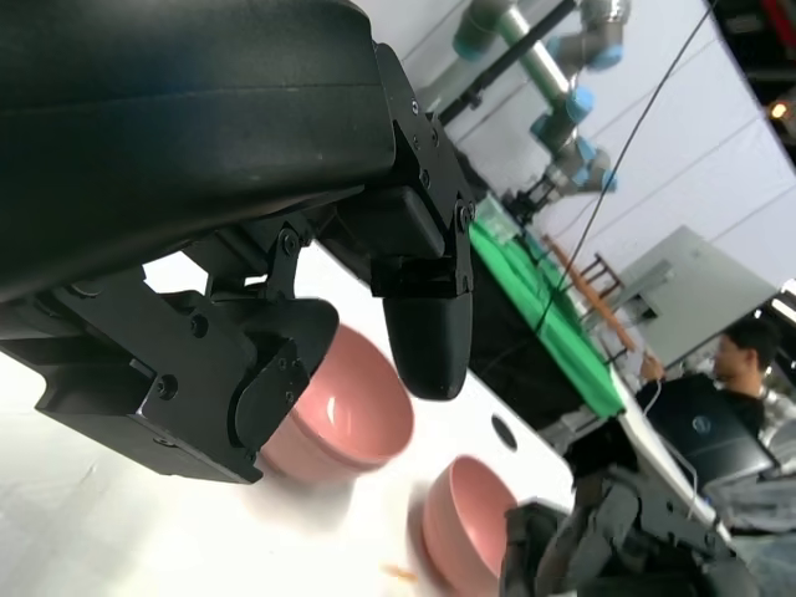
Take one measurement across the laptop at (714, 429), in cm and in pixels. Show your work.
Physical size ≈ 21.5 cm
Edge pixels: (681, 455), (735, 414)
Size in the image = √((735 - 681)² + (455 - 414)²) = 68 px
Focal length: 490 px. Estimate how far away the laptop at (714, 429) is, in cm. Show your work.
Depth = focal length × physical size / size in the image = 490 × 21.5 / 68 = 154.9 cm
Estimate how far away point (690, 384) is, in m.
1.592
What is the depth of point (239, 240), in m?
0.136
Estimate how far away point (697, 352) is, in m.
1.398
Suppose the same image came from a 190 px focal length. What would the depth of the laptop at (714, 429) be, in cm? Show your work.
Depth = focal length × physical size / size in the image = 190 × 21.5 / 68 = 60.1 cm
